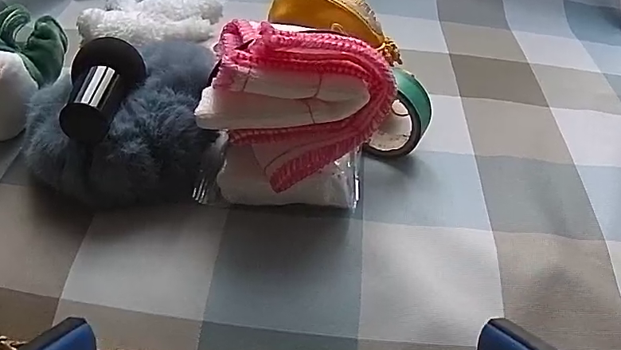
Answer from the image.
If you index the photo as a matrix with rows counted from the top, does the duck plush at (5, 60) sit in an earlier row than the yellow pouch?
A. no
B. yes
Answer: A
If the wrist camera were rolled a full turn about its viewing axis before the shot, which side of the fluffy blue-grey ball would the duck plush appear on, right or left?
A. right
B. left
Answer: B
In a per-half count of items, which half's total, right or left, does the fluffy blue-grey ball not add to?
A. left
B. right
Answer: B
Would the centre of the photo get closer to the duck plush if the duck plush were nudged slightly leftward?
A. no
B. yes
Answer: A
